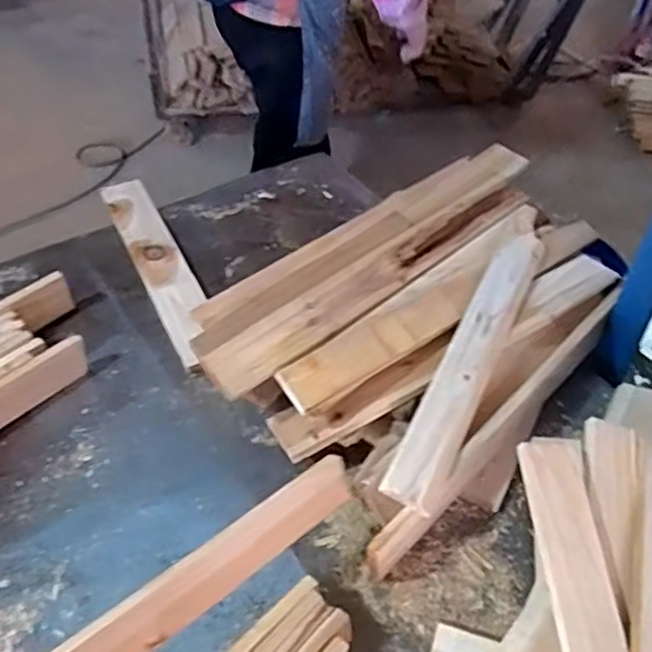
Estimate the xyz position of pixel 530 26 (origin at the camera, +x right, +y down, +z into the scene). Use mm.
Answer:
(764, -1115, 2471)

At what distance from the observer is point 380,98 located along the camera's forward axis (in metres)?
2.272

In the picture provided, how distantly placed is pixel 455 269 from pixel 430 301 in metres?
0.072

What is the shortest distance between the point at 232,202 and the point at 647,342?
707 millimetres

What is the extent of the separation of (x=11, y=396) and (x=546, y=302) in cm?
68.0

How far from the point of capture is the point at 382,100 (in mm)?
2283

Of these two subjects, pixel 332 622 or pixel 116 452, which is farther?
pixel 116 452

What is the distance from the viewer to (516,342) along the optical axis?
83.1 centimetres

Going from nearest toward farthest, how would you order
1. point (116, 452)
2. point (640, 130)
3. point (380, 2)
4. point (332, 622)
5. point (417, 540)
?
point (332, 622) → point (417, 540) → point (116, 452) → point (380, 2) → point (640, 130)

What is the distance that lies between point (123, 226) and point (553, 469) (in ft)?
2.627

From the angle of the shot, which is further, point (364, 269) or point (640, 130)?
point (640, 130)

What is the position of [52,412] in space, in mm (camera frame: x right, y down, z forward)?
(-349, 112, 884)

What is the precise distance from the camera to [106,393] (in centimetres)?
90.0

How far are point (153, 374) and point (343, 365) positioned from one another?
0.288m

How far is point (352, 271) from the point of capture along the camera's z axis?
33.55 inches

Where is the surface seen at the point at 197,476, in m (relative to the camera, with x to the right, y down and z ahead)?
(-0.153, 0.181, 0.812)

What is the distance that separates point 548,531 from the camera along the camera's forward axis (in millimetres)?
605

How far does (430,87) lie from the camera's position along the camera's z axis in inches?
90.71

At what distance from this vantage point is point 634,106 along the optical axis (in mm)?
2267

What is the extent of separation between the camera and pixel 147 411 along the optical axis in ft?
2.874

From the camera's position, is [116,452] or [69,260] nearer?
[116,452]

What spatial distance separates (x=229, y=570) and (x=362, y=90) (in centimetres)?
190.0

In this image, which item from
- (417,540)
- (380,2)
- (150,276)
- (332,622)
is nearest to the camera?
(332,622)
